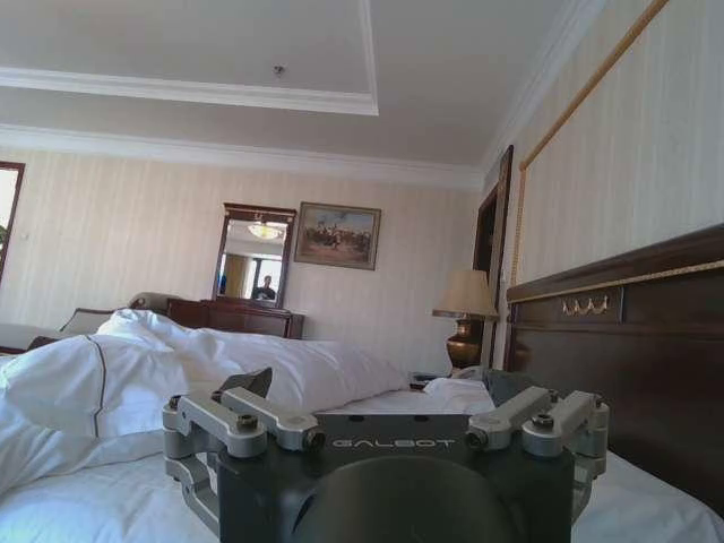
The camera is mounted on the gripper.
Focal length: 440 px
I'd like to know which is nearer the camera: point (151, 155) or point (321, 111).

Point (321, 111).

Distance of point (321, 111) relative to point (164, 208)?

2.08 m.

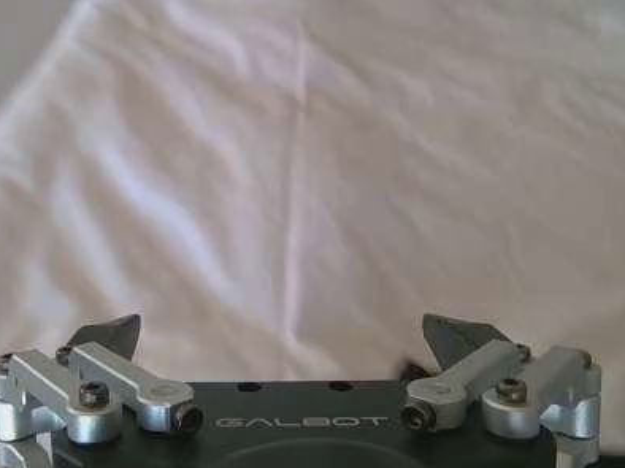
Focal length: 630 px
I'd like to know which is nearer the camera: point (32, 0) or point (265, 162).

Point (265, 162).

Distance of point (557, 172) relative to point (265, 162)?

0.27 m.

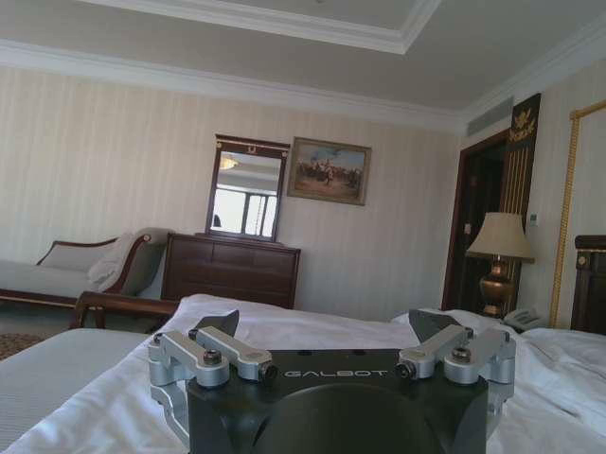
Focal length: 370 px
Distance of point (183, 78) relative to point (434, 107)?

2.54 m.

